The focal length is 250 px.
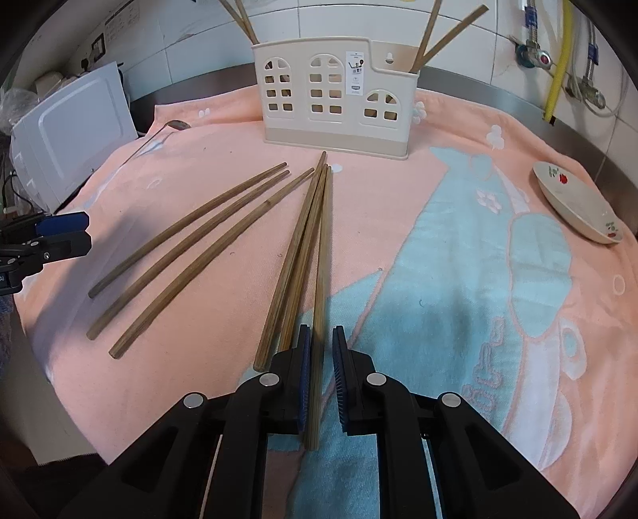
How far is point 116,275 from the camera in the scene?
162 millimetres

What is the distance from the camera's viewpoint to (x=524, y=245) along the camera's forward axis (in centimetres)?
16.6

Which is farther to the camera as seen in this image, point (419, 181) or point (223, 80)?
point (223, 80)

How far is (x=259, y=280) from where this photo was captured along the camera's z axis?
154 mm

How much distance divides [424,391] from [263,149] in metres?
0.305

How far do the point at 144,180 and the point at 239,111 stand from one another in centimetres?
21.5

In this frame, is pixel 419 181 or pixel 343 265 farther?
pixel 419 181

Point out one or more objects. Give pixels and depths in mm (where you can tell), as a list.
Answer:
- cream utensil holder (335, 104): 226 mm
- pink towel (399, 200): 205 mm
- yellow hose (563, 58)
- white appliance (72, 136)
- small white dish (578, 208)

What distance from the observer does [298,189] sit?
0.217m

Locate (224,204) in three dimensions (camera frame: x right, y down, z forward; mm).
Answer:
(-87, -63, 211)

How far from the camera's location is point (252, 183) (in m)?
0.227

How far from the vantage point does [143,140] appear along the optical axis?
1.155 feet

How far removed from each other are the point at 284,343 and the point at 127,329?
0.378 feet

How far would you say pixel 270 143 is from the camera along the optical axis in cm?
29.4

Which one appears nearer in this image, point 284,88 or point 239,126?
point 284,88

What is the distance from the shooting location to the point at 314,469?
0.282 feet

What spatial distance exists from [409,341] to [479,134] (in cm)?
37.8

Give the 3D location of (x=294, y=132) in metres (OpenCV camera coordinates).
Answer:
(-0.030, -0.174, 0.272)
